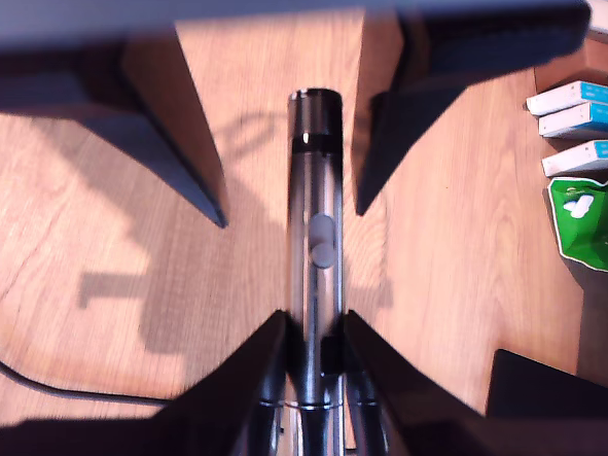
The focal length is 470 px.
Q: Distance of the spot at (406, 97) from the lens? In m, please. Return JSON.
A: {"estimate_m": 0.102}
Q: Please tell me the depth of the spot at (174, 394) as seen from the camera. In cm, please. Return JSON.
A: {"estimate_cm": 27.5}
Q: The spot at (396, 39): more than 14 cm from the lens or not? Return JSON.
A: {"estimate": false}
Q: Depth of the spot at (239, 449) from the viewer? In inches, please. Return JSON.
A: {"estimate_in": 3.1}
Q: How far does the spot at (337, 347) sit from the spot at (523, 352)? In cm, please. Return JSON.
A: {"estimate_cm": 30.2}
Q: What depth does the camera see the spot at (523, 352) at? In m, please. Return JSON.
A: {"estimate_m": 0.369}
